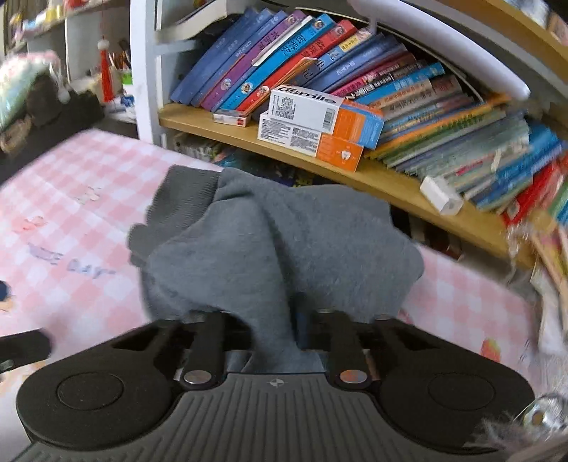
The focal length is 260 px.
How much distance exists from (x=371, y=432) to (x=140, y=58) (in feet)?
1.52

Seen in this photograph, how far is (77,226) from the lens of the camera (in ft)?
0.85

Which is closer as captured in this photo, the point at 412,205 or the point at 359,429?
the point at 359,429

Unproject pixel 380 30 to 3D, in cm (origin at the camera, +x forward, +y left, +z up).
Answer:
(24.2, -13.4, 26.2)

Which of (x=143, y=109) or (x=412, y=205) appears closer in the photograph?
(x=412, y=205)

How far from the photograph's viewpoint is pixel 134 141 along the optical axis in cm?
40.6

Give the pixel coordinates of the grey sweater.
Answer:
[277,248]

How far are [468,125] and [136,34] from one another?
492 mm

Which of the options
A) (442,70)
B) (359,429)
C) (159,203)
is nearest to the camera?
(359,429)

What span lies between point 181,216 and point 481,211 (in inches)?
16.31

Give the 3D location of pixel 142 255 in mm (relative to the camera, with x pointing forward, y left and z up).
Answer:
(165, 90, -12)

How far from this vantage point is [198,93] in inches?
16.01

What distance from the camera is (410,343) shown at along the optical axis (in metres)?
0.07

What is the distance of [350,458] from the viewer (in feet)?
0.11

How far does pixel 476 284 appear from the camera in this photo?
27.3cm

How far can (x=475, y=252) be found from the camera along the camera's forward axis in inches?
13.87

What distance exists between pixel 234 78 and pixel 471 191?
409 mm

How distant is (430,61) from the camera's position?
23.7cm
